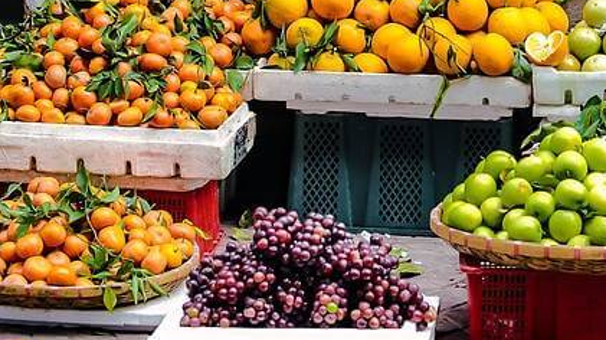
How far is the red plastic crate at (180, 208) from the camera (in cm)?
629.3
